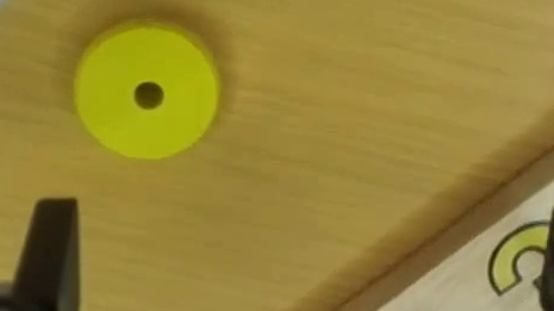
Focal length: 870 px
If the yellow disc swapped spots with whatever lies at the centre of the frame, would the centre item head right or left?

left

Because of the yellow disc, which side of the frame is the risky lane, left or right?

left

